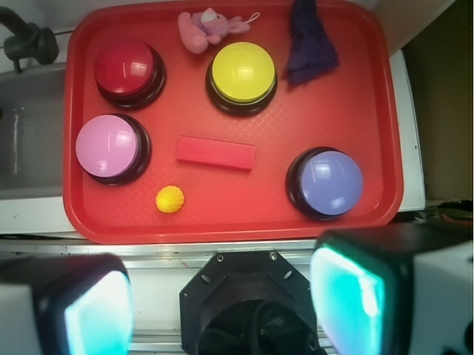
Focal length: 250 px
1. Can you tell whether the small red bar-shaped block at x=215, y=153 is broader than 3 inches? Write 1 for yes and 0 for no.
0
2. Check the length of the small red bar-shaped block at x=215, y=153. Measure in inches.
3.6 inches.
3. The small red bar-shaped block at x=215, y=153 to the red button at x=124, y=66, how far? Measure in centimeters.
14.5 centimeters.
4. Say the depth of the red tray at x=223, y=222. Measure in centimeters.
29.4 centimeters.
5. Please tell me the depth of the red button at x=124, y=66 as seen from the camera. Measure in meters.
0.272 meters.
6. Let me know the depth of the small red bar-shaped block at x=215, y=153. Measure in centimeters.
28.2 centimeters.
